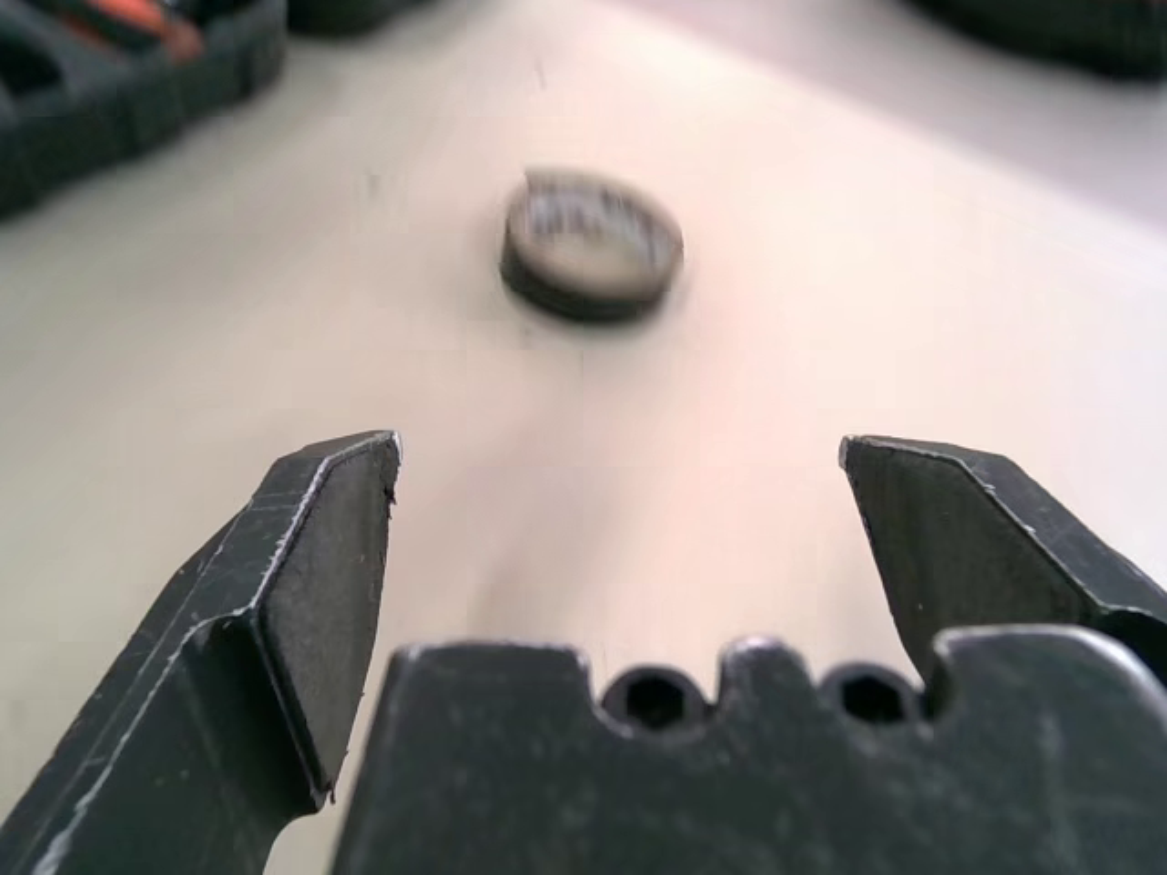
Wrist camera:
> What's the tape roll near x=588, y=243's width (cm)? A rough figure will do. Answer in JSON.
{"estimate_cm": 5}
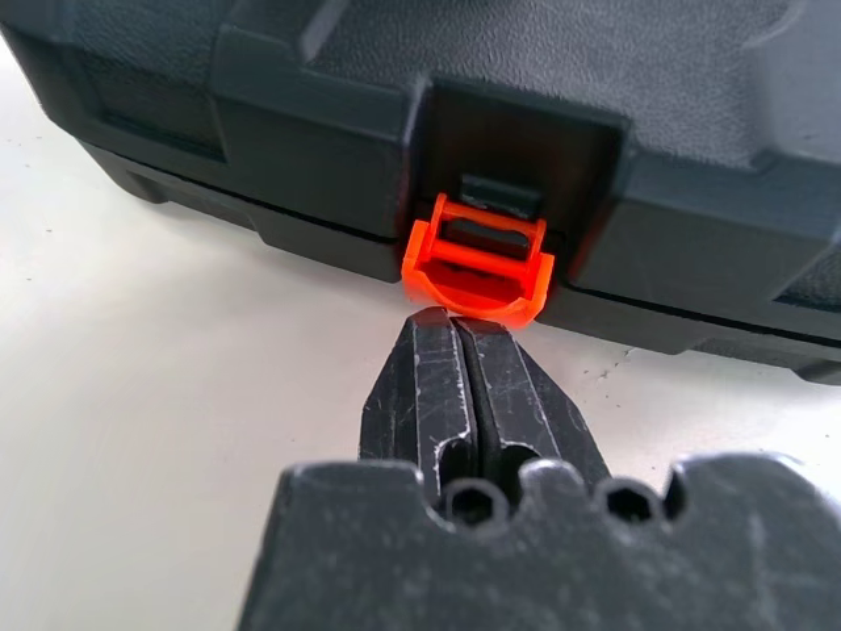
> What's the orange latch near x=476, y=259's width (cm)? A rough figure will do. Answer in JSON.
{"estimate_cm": 3}
